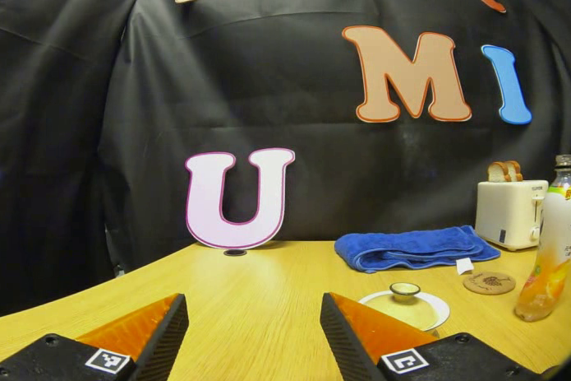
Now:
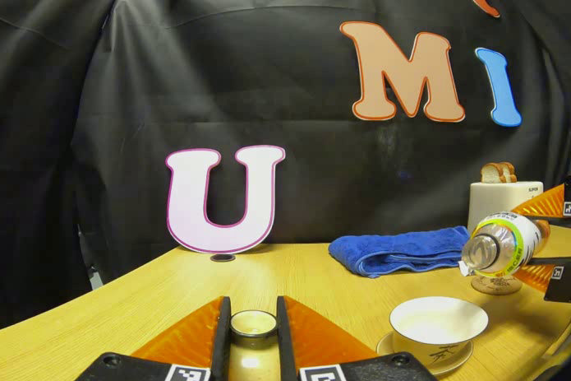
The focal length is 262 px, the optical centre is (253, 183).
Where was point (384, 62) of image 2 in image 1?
[387, 65]
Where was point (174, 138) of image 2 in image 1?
[192, 143]
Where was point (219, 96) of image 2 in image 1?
[233, 103]
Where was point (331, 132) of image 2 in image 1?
[338, 135]
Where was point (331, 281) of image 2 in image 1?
[330, 275]
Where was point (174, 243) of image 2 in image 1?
[192, 240]
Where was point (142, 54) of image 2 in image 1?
[160, 64]
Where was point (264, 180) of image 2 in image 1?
[275, 181]
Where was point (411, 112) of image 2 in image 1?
[415, 113]
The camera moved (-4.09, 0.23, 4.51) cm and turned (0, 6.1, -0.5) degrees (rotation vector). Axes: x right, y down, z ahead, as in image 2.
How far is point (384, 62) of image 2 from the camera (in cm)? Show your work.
In image 1: (387, 65)
Lens distortion: too large to triangulate
Estimated depth ~ 54.7 cm
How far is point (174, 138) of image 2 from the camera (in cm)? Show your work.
In image 1: (192, 143)
Lens distortion: too large to triangulate
Estimated depth ~ 66.9 cm
